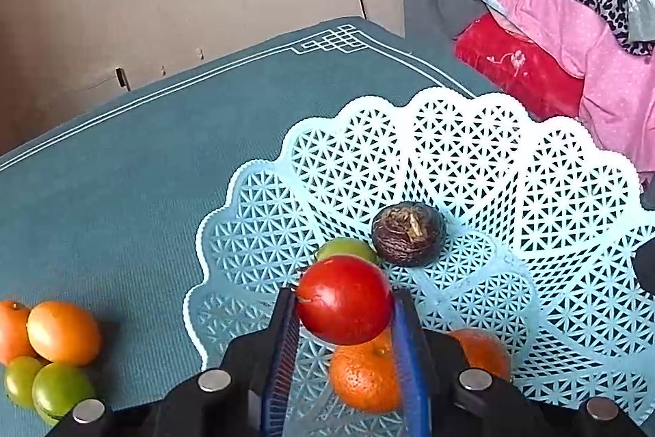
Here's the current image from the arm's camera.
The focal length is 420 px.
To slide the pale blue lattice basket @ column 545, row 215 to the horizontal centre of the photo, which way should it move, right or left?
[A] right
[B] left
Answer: [B]
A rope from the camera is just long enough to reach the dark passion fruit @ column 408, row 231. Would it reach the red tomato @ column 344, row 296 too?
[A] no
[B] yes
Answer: [B]
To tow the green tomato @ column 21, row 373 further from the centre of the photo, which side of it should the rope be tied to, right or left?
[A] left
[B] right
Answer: [A]
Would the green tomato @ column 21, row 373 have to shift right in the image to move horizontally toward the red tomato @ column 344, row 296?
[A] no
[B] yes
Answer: [B]
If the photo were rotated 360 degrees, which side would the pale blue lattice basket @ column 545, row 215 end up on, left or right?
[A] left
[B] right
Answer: [B]
